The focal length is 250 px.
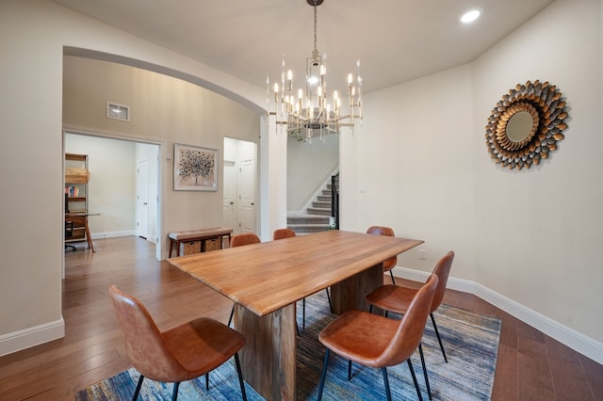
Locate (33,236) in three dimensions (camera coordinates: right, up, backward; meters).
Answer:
(-2.16, -0.29, -2.02)

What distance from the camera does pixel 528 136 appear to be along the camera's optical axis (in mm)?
2363

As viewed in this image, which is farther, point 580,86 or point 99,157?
point 99,157

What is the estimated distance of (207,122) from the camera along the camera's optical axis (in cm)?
520

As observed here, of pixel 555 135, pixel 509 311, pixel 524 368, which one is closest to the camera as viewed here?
pixel 524 368

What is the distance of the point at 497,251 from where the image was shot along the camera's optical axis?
9.09 ft

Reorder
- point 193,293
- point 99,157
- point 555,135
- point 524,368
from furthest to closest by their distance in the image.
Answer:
point 99,157 → point 193,293 → point 555,135 → point 524,368

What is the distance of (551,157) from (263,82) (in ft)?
11.1

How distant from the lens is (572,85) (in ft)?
6.69

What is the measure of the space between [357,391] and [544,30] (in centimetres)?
332

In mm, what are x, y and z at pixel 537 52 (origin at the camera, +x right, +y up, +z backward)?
(2165, 1362, -2295)

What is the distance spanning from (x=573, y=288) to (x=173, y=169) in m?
5.44

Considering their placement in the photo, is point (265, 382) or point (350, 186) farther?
point (350, 186)

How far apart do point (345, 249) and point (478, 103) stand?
2.54 metres

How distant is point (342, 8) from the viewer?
2148mm

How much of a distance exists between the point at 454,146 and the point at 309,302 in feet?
8.73

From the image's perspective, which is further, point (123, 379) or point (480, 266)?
point (480, 266)

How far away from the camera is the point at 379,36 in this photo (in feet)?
8.34

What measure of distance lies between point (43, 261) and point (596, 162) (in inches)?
174

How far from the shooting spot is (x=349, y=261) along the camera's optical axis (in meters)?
1.68

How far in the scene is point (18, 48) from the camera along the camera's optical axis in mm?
1947

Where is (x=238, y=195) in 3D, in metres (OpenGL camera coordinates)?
(-1.78, 0.15, -7.12)

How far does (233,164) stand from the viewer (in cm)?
722
